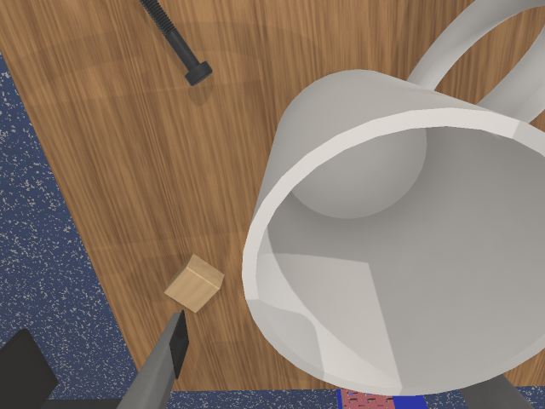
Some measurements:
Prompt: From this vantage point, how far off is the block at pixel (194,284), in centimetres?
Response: 17.8 centimetres

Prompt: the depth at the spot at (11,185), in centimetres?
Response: 123.1 centimetres

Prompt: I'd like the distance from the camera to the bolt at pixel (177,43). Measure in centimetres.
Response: 13.2 centimetres

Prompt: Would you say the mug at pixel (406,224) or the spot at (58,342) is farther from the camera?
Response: The spot at (58,342)

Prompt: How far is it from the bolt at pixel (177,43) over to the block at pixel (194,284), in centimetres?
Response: 11.6 centimetres

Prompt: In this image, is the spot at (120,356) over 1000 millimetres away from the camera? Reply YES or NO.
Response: YES

